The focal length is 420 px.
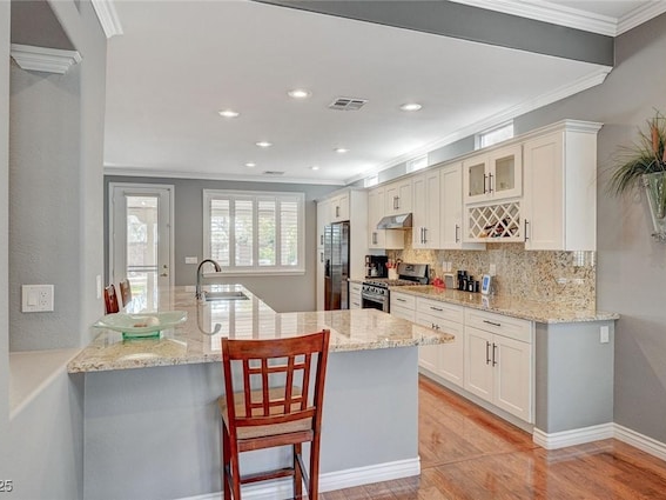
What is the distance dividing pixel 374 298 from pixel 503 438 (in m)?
2.53

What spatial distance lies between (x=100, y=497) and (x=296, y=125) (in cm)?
356

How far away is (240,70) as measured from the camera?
306 cm

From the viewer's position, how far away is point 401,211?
17.9ft

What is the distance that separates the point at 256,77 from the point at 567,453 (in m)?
3.43

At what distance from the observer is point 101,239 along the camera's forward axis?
7.34 ft

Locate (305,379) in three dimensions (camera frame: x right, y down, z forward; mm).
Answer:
(-117, 557, 1826)

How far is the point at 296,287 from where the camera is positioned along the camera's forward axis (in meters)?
7.85

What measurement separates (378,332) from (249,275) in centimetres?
553

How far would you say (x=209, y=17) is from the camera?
7.73 feet

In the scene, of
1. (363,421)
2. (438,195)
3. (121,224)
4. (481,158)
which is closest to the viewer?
(363,421)

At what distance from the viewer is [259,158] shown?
6.06 meters

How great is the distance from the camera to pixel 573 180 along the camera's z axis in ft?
10.4

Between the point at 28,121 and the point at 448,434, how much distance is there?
317 cm

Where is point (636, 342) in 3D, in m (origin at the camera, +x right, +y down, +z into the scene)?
(2.09, 0.64, 2.98)

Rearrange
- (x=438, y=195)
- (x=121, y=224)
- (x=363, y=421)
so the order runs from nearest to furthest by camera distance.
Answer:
1. (x=363, y=421)
2. (x=438, y=195)
3. (x=121, y=224)

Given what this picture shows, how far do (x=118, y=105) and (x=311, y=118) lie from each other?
178cm

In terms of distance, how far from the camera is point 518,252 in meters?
3.99

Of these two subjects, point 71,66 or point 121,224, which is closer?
point 71,66

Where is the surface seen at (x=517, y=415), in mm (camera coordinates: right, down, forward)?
(1366, 1228, 3182)

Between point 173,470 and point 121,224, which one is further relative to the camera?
point 121,224

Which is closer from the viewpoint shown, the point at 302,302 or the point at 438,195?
the point at 438,195

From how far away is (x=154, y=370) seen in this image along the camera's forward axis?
2.07 metres
